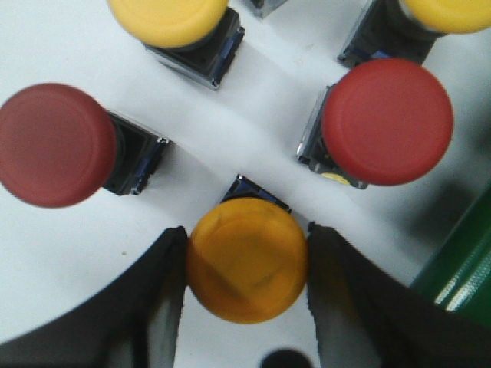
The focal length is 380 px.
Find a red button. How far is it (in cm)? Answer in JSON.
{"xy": [57, 133], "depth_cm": 11.2}
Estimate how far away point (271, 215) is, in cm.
11.5
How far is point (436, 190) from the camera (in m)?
0.186
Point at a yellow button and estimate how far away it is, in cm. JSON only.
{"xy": [246, 264], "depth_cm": 11.2}
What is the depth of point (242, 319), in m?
0.113
